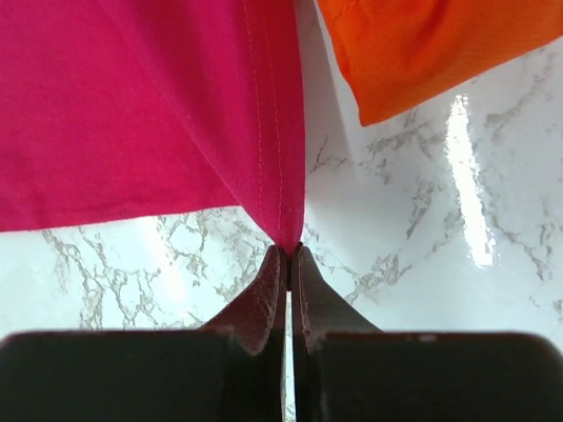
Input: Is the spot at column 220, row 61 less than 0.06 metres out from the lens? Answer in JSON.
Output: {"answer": false}
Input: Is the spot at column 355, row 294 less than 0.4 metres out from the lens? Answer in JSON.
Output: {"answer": true}
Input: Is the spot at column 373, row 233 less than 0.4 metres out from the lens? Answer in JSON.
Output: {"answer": true}
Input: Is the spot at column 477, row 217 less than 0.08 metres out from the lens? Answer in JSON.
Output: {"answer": false}
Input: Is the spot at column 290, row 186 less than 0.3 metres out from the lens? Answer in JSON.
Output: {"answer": true}
